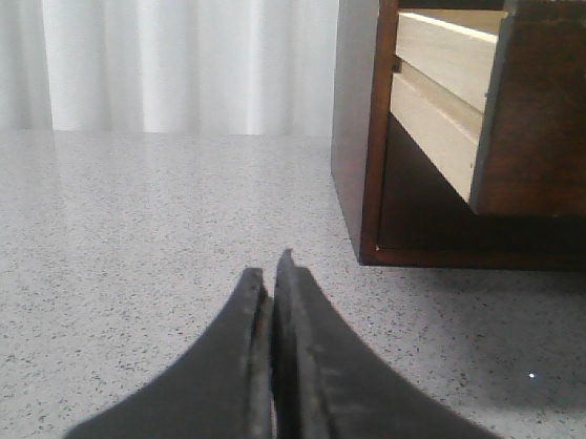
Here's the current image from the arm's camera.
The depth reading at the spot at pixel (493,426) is 24 centimetres.
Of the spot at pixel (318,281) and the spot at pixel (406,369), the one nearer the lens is the spot at pixel (406,369).
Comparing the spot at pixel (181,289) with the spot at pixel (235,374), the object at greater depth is the spot at pixel (181,289).
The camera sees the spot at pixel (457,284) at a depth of 36 centimetres.
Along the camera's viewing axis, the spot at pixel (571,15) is 16 centimetres out.
